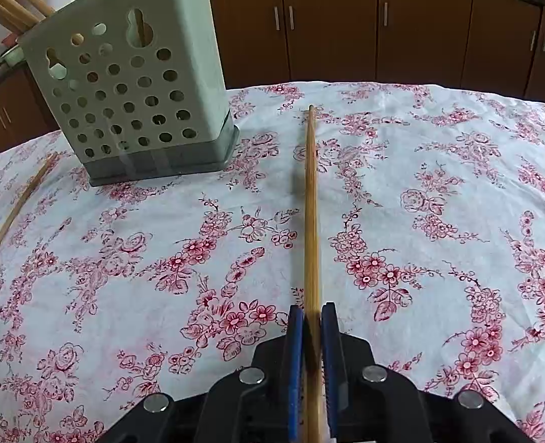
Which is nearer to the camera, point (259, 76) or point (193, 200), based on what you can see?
point (193, 200)

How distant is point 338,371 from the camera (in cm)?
7.7

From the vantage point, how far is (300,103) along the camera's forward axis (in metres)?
0.267

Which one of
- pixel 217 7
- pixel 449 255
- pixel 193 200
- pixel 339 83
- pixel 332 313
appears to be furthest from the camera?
pixel 217 7

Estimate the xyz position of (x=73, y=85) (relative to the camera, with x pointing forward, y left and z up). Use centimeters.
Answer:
(16.3, 13.7, 9.1)

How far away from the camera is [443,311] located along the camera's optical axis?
11.9 centimetres

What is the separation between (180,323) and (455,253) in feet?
0.461

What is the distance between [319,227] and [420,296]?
0.209 feet

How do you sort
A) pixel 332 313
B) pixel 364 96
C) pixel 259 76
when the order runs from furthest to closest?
1. pixel 259 76
2. pixel 364 96
3. pixel 332 313

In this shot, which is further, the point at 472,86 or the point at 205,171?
the point at 472,86

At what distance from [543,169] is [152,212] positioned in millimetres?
295

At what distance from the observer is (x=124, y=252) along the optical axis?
6.79 inches

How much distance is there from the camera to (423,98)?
25.9 centimetres

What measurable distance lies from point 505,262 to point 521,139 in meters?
0.158

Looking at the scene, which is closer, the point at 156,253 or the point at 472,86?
the point at 156,253

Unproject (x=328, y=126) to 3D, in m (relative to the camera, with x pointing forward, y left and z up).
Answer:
(0.234, -0.043, 0.075)

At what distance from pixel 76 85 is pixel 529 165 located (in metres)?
0.336

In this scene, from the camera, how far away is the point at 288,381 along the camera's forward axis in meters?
0.076

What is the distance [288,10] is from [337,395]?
4.327 feet

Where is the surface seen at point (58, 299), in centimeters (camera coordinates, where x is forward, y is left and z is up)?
(15.5, 13.5, -4.5)

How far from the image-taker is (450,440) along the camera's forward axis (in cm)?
5.3

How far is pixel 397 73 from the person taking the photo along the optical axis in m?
1.174

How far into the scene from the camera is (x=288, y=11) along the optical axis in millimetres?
1049
